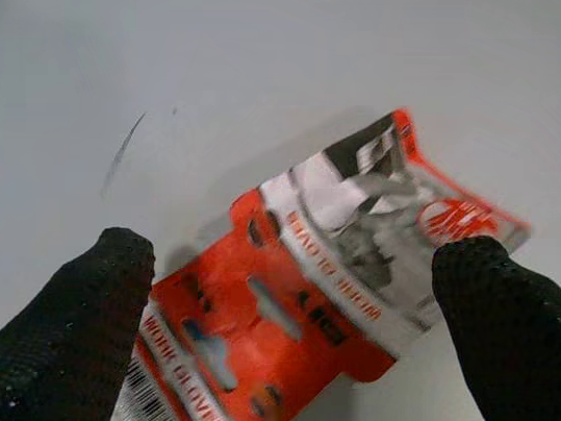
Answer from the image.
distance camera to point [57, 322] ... 6.3 cm.
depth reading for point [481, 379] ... 8.1 cm.
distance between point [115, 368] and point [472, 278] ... 6.9 cm.
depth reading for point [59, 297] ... 6.4 cm.
